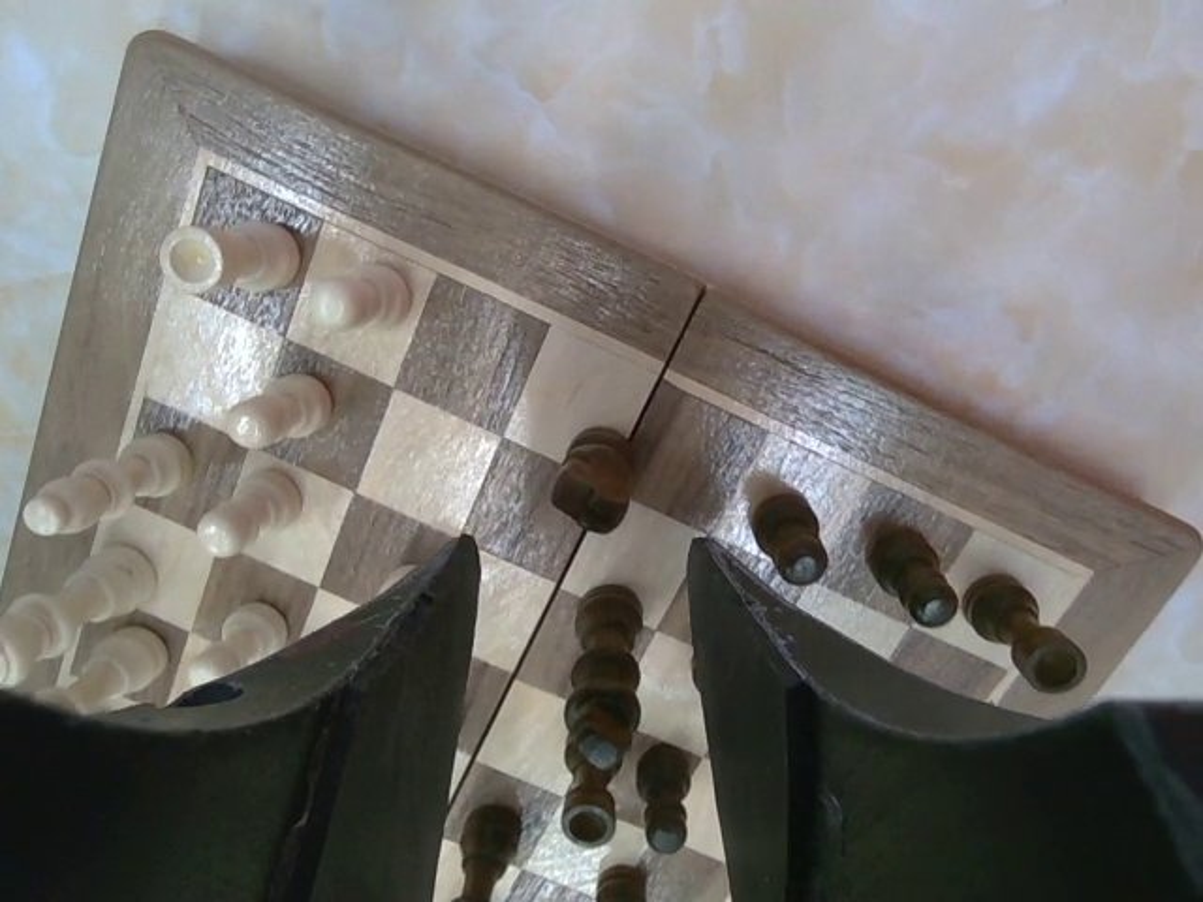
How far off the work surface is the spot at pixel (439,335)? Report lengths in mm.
25 mm.
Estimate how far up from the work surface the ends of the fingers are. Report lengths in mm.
66 mm.
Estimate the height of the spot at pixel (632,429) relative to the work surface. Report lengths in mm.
26 mm.
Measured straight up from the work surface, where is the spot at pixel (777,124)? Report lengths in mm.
0 mm.
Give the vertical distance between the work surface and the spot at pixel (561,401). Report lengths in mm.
26 mm.
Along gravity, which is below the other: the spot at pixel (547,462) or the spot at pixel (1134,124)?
The spot at pixel (1134,124).
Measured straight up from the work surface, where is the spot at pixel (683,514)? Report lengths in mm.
26 mm.
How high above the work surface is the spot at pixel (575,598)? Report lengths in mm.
25 mm.
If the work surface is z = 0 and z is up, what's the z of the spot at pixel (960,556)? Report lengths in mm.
25 mm.
